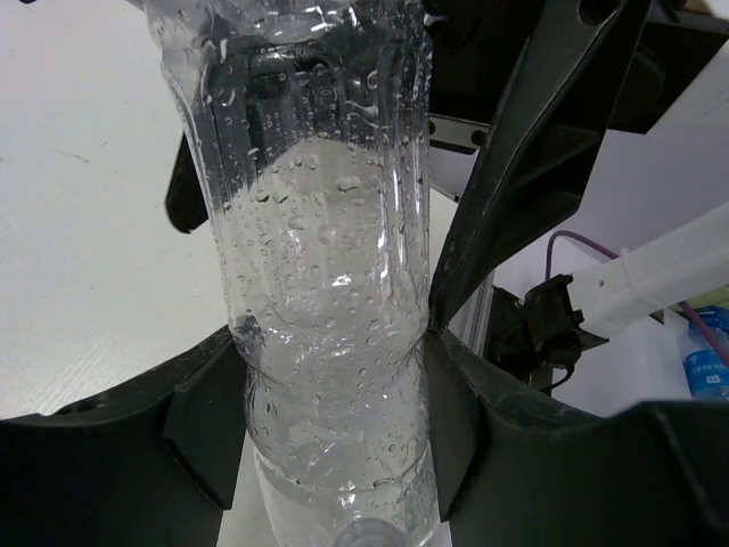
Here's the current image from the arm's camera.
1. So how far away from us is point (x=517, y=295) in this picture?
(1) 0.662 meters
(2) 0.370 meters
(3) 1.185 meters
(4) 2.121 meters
1
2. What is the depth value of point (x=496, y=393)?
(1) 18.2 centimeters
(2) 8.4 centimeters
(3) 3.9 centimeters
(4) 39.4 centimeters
2
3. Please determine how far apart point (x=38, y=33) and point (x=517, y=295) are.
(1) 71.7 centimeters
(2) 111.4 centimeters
1
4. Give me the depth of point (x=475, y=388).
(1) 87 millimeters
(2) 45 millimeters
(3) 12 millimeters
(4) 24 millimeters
1
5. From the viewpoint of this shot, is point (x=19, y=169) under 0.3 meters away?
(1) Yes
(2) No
2
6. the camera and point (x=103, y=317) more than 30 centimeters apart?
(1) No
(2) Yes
2
